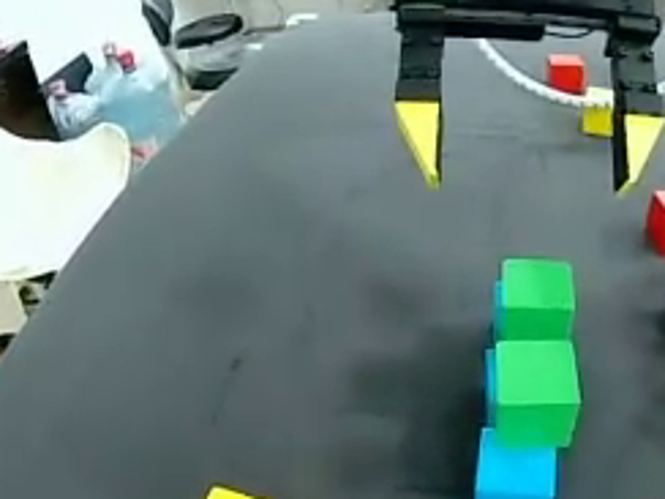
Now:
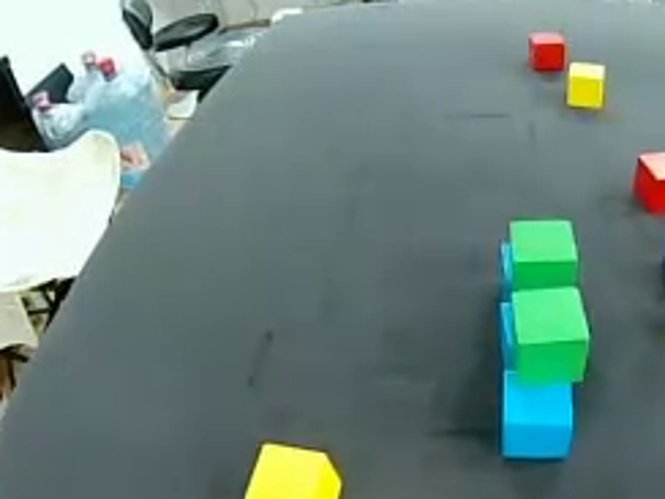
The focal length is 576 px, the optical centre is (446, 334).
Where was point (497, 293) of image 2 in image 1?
[485, 334]
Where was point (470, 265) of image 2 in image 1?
[460, 300]
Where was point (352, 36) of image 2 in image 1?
[362, 48]
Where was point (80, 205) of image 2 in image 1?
[84, 199]
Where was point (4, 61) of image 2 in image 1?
[22, 46]
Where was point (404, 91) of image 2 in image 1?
hidden
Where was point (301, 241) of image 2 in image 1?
[283, 261]
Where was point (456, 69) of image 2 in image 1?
[468, 87]
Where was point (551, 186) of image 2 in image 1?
[555, 222]
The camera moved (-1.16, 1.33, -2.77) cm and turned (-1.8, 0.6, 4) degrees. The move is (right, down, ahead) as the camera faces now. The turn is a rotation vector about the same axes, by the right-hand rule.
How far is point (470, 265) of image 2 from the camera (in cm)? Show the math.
Same point in image 1: (460, 300)
Lens distortion: small
Without the rotation = (460, 300) rotated by (1.8, -0.6, -4) degrees = (451, 281)
Parallax in x = 451 - 470 = -19 px
Pixels from centre = 451 - 446 = 5 px
Depth = (focal length × move right - pixels from centre × move ahead) / parallax = (576 × (-1.16) - 5 × (-2.77)) / (-19) = (-668.16 - (-13.85)) / (-19) = -654.31 / (-19) = 34.4 cm
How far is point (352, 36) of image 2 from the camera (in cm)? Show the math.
Same point in image 1: (362, 48)
Lens distortion: too large to triangulate
Depth by eye ≈ 63.7 cm
